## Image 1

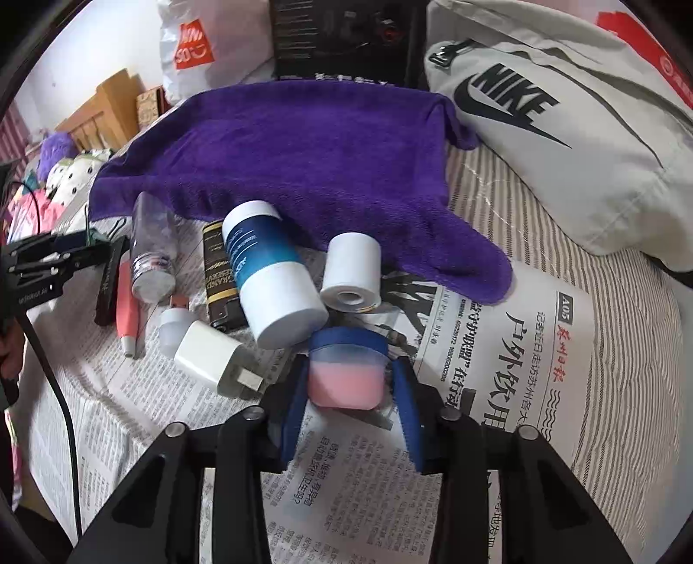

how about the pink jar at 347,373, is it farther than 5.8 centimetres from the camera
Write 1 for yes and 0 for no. 1
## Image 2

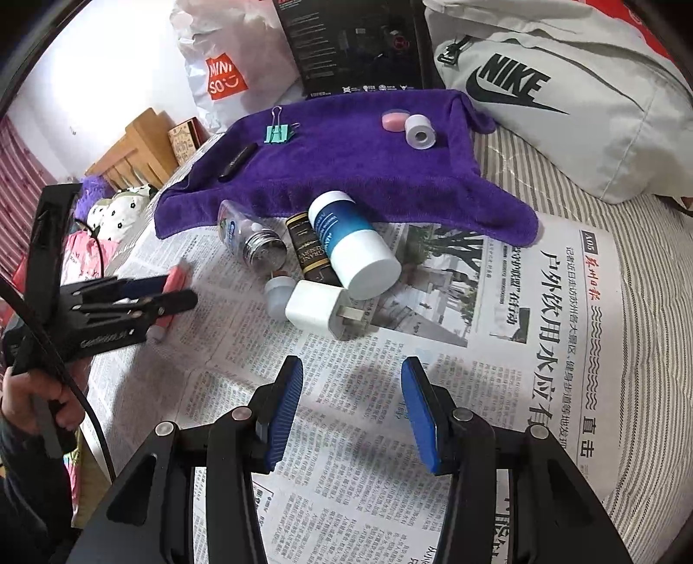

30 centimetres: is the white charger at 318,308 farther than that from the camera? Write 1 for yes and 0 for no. 0
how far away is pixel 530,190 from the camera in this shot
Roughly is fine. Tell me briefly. Roughly 19 centimetres from the viewpoint.
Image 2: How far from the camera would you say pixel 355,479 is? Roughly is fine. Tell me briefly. About 11 centimetres from the camera.
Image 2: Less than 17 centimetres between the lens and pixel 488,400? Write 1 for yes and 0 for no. 1
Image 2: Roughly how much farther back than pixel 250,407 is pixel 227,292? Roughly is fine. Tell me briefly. by 12 centimetres
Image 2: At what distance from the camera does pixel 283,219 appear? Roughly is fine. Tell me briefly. Close to 23 centimetres.
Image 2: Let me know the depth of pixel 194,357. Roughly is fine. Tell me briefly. 17 centimetres from the camera.
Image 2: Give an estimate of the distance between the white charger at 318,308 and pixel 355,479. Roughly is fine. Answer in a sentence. That's roughly 9 centimetres.
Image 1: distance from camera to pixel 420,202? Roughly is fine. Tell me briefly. Roughly 12 centimetres from the viewpoint.
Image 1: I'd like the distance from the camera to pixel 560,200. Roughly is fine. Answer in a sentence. I'd estimate 16 centimetres.
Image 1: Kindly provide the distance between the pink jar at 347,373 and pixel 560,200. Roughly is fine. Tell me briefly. Around 22 centimetres, point to point.
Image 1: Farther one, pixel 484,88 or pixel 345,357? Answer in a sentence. The farther one is pixel 484,88.
